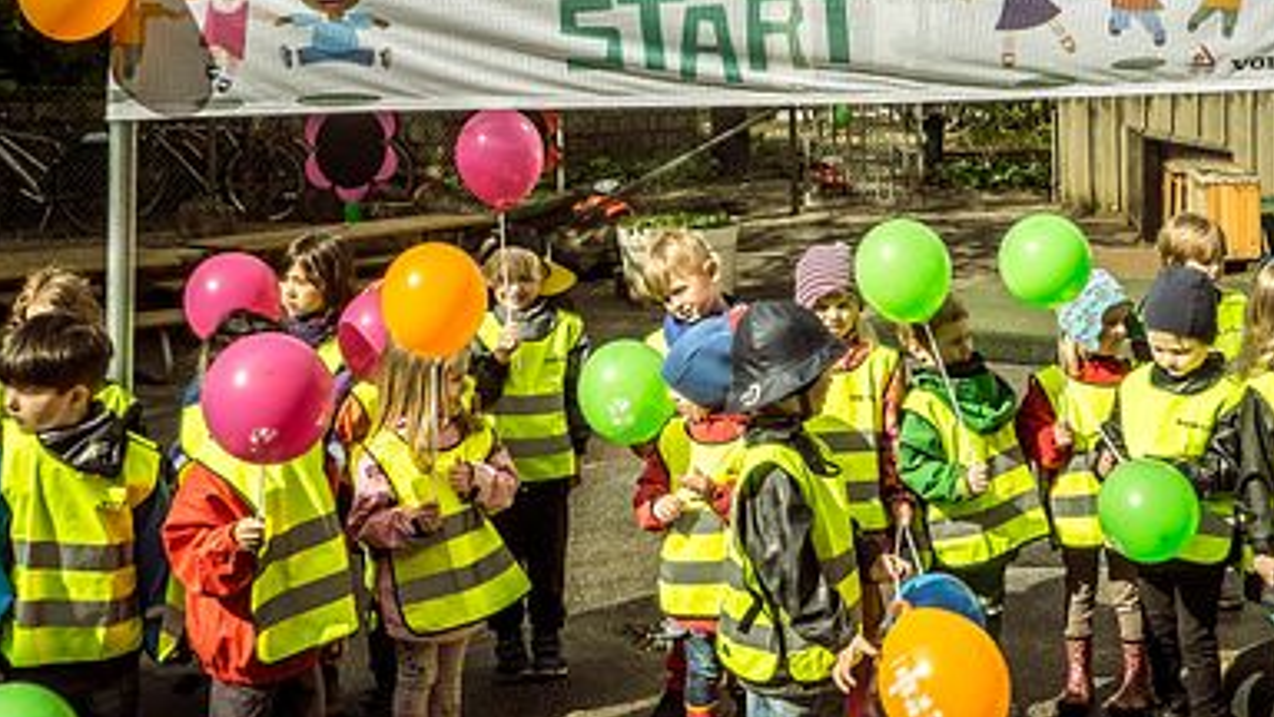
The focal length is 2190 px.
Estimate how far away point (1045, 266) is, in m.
6.234
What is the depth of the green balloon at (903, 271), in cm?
598.4
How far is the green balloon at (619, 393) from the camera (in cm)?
602.7
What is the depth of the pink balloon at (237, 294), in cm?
662.1
